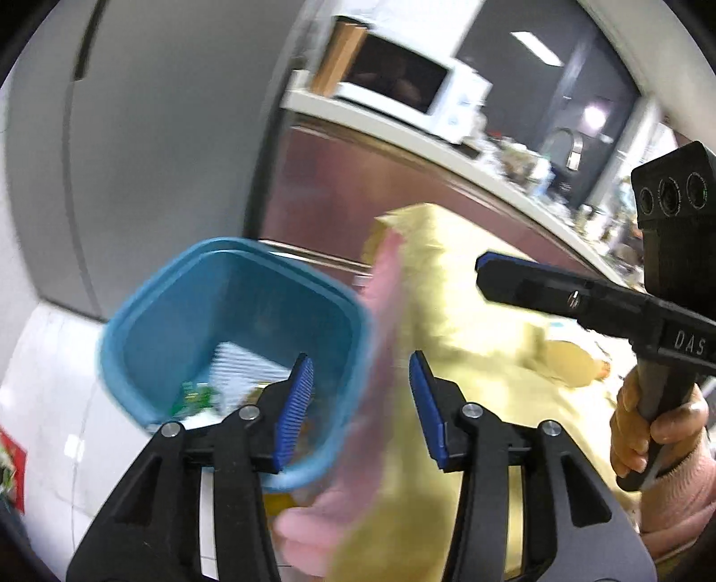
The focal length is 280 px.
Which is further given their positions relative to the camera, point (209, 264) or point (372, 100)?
point (372, 100)

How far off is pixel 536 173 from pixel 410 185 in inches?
38.55

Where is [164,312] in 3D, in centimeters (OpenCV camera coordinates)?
(-18.1, 2.1, 20.6)

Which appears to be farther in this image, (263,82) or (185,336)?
(263,82)

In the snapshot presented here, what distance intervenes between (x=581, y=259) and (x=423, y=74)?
0.881 m

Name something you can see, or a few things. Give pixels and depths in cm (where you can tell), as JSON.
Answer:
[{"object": "blue square plastic bin", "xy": [233, 322], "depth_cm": 30.1}, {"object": "blurred pink translucent wrapper", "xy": [353, 425]}, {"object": "white microwave", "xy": [403, 84], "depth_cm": 59.0}, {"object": "yellow striped cloth", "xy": [469, 313], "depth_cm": 22.2}]

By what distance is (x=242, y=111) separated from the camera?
0.363 m

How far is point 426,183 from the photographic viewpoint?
596 millimetres

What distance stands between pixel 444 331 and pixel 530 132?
1.535 meters

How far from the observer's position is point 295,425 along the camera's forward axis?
85 millimetres

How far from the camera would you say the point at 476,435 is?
65mm

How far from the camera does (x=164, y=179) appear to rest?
0.326m

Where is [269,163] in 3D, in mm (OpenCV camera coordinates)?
(-201, -277, 538)

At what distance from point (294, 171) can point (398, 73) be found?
16.02 inches

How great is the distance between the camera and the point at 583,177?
53.45 inches

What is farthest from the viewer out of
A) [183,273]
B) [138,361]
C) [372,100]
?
[372,100]

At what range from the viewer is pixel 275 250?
2.195 feet

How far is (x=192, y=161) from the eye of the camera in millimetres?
353
